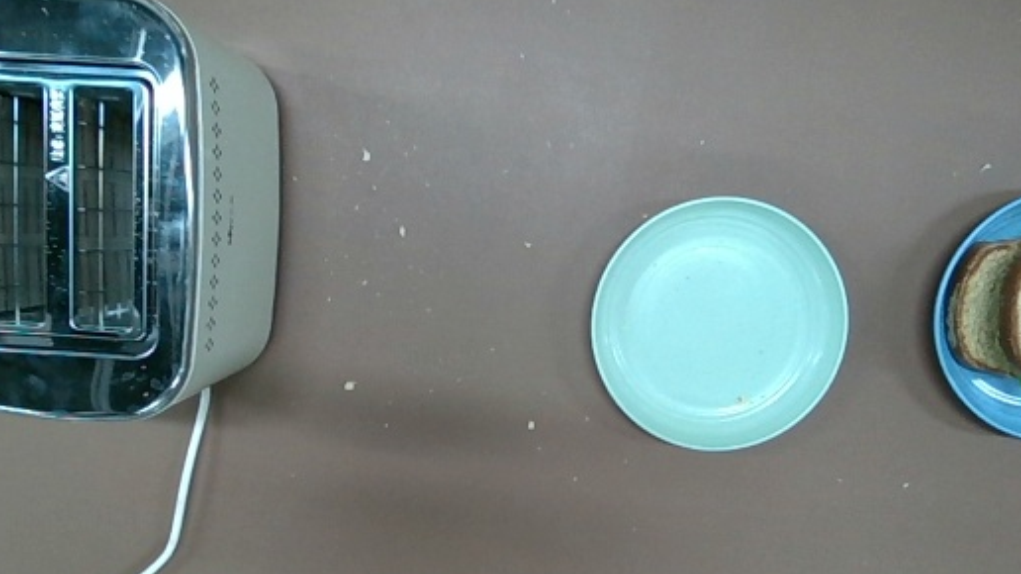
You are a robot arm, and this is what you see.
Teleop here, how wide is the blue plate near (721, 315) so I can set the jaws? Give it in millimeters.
198 millimeters.

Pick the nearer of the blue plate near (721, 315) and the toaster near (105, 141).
The toaster.

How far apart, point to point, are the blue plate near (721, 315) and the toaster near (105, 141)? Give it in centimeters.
45.3 centimeters.

